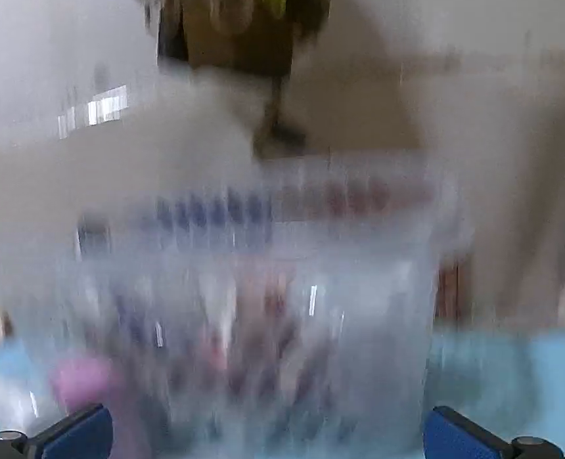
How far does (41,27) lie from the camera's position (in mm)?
890

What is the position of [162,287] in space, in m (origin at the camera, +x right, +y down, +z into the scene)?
(-0.051, 0.024, 0.201)

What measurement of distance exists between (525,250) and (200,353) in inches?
40.53

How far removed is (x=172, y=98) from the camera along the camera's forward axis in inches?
37.16

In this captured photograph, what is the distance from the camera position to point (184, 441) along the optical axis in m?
0.24

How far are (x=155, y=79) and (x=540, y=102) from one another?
82.8 centimetres

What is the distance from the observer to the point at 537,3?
0.92 meters

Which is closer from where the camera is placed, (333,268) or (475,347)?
(333,268)

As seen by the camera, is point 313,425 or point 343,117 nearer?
point 313,425

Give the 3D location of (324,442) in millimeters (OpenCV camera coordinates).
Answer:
(20, 100, 214)

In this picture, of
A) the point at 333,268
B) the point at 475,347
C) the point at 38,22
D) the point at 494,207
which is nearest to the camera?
the point at 333,268

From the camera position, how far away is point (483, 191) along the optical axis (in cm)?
101.1

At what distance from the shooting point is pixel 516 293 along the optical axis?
3.517 ft

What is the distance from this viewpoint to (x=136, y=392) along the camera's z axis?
23.7 cm

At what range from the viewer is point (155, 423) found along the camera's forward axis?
0.24m

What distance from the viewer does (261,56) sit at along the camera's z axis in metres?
0.74

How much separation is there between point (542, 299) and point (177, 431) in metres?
1.09

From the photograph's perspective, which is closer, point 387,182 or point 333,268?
point 333,268

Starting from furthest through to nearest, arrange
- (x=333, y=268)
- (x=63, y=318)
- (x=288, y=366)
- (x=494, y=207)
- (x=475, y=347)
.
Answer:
1. (x=494, y=207)
2. (x=475, y=347)
3. (x=63, y=318)
4. (x=288, y=366)
5. (x=333, y=268)

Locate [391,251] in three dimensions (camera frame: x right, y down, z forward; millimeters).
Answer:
(38, 7, 169)

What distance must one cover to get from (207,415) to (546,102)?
3.429ft

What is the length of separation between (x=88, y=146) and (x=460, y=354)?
871 millimetres

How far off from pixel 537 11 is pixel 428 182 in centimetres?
90.8
